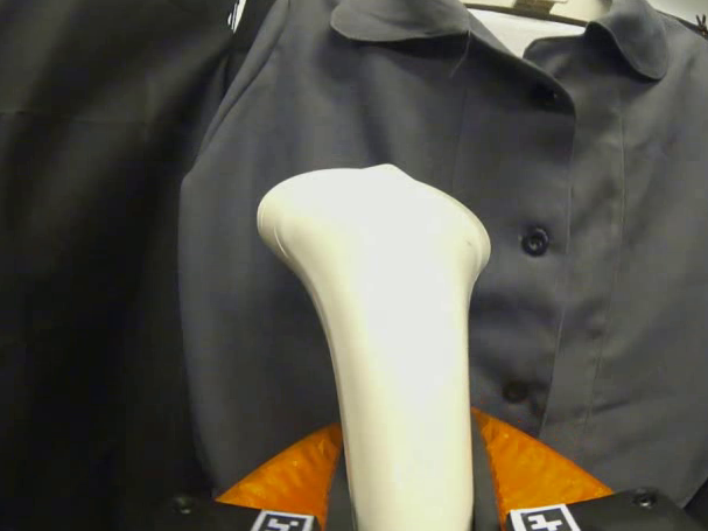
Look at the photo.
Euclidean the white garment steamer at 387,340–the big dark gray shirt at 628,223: 17 cm
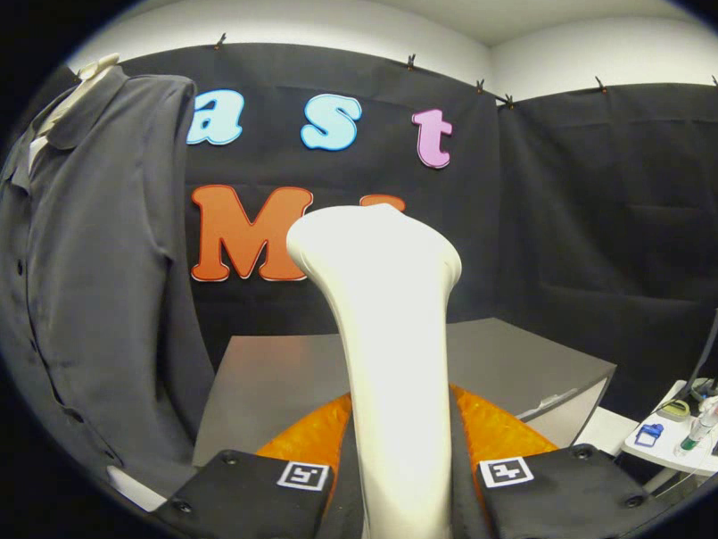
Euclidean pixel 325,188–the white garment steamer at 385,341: 90 cm
